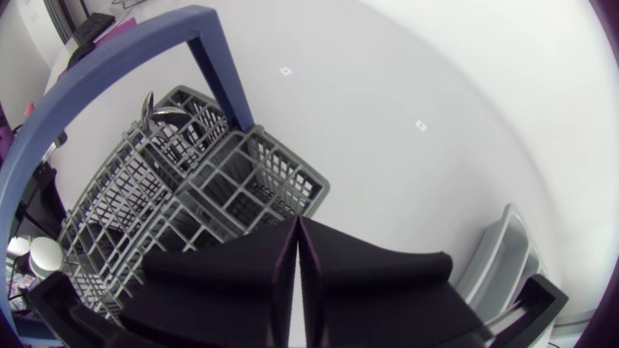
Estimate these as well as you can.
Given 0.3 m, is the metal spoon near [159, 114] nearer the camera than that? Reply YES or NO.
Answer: YES
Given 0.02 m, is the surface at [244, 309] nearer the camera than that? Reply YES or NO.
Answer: NO
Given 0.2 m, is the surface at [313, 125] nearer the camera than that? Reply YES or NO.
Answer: NO
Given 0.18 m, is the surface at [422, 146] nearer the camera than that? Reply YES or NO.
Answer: NO
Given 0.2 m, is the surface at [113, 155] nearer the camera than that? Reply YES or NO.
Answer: YES
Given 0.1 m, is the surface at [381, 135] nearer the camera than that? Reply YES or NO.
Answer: NO
